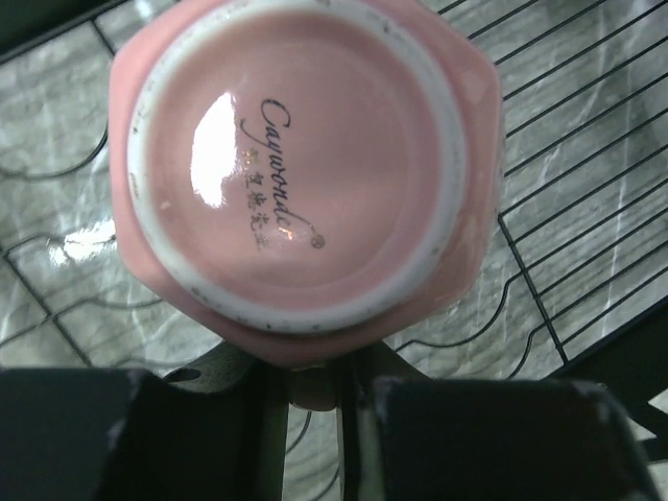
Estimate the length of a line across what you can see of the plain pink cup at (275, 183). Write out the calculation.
Physical size: about 7.2 cm
Opposite edges: (112, 183), (499, 183)
Size in the image = 499 - 112 = 387 px
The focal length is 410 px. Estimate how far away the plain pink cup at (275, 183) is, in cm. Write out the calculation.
Depth = focal length * physical size / size in the image = 410 * 7.2 / 387 = 7.6 cm
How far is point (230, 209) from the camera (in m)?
0.074
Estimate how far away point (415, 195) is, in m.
0.072
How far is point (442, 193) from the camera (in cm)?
7.1
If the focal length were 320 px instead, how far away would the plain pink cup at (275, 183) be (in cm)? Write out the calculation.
Depth = focal length * physical size / size in the image = 320 * 7.2 / 387 = 6.0 cm
